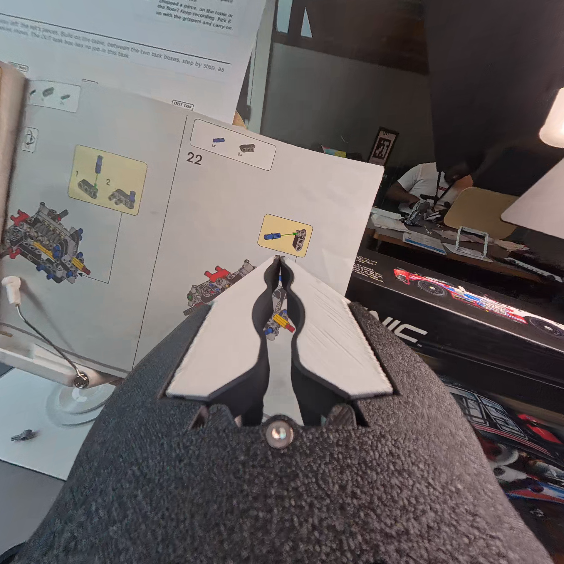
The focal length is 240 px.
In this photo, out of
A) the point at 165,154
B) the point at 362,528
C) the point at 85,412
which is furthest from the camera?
the point at 85,412

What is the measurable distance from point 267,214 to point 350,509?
0.151 metres

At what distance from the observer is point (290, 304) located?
0.106m

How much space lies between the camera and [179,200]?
0.531 feet

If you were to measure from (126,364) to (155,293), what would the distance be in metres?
0.057

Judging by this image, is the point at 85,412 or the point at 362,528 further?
the point at 85,412

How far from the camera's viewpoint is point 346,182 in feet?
0.527

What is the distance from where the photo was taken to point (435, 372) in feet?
0.610

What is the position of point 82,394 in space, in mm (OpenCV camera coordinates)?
(-257, 145, 305)

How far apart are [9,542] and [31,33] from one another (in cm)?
41.1

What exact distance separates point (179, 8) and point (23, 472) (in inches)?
17.35

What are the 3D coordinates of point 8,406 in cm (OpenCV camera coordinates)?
(-33.1, 15.1, 28.6)

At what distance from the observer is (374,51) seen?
2.571 metres

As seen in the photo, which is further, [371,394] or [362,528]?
[371,394]

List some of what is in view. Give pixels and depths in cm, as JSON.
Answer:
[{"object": "black set box", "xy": [457, 305], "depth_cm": 17.1}]

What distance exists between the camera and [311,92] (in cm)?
285.5

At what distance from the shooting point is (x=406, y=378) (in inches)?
2.66

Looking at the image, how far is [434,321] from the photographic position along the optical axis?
0.171 m
